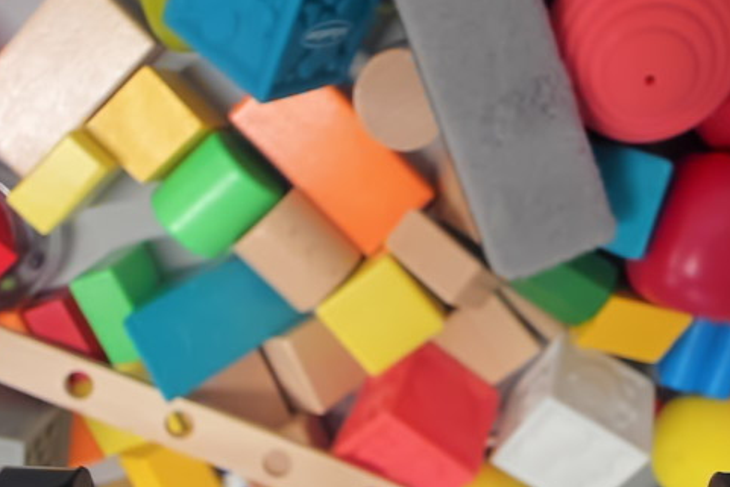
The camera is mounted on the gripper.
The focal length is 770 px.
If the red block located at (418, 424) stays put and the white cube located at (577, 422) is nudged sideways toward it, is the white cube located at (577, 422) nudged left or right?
left
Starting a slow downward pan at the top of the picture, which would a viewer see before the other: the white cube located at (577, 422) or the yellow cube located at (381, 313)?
the yellow cube
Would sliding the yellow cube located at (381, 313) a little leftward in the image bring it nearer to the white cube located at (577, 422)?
no
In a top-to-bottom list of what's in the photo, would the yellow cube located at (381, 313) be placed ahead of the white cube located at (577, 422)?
yes
